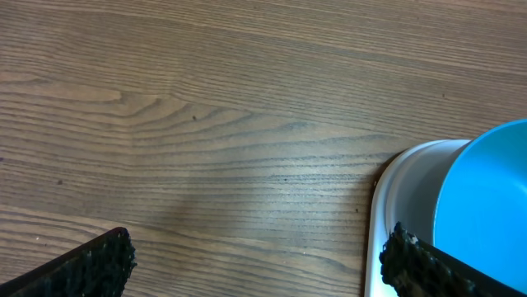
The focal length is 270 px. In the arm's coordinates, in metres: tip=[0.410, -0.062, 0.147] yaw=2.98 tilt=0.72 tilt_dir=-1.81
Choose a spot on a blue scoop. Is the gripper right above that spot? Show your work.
Blue scoop: at (480, 219)
Where the gripper would land: (250, 230)
Error right in the image ≈ 0.182 m
Error up in the image ≈ 0.011 m
Image right, in the arm's axes = (cos(yaw), sin(yaw)) = (cos(2.98), sin(2.98)) = (-0.987, 0.161)
Image up, in the arm's axes = (-sin(yaw), cos(yaw)) = (-0.161, -0.987)
Move = error right · image right + error up · image up = 0.182 · (-0.987, 0.161) + 0.011 · (-0.161, -0.987) = (-0.181, 0.018) m
Goal = tip + move = (0.410, -0.062) + (-0.181, 0.018) = (0.229, -0.044) m
Length of the move = √((-0.181)² + 0.018²) = 0.182 m
Lined up (within 0.02 m)? 0.182 ≥ 0.02, so no
